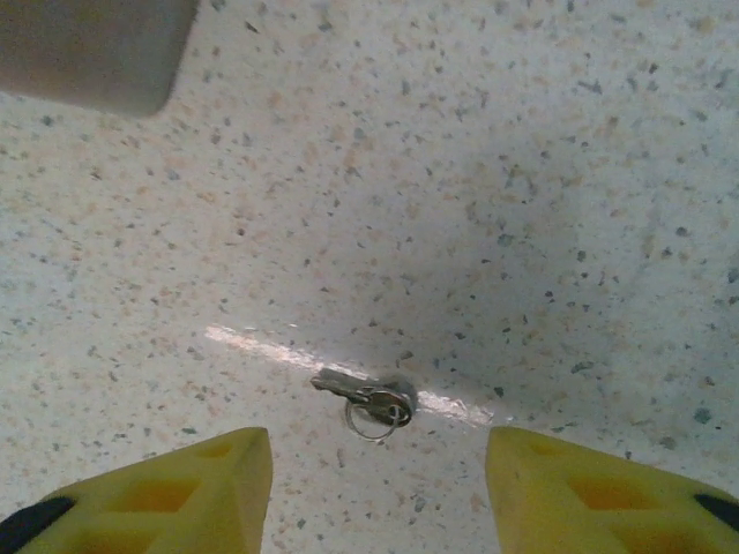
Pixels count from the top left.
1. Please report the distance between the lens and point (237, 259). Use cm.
13.4 centimetres
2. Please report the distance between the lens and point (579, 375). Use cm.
11.2 centimetres
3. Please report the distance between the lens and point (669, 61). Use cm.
9.4 centimetres
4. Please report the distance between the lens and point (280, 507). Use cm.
14.7 centimetres
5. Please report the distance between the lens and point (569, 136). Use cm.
10.2 centimetres
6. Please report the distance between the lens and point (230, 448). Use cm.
8.0 centimetres
